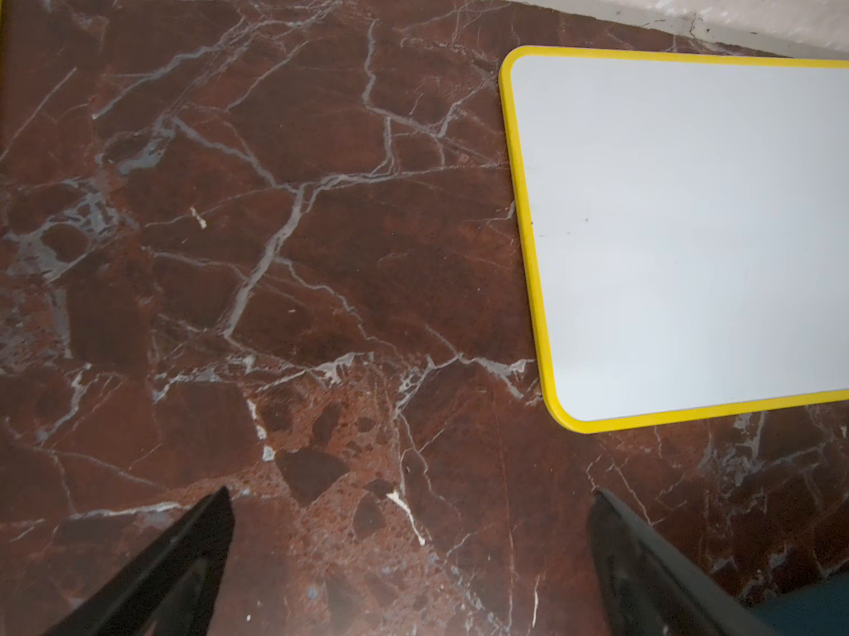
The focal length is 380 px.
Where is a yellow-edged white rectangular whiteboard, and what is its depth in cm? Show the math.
Position in the image: (731, 215)
Opposite edges: (708, 55), (755, 410)
Span in the image = √((755 - 708)² + (410 - 55)²) = 358 px
Physical span ≈ 21.6 cm
Depth = focal length · physical span / span in the image = 380 · 21.6 / 358 = 22.9 cm
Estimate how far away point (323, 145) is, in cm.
20.4
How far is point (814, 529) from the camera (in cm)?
20.3
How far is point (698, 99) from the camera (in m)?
0.246
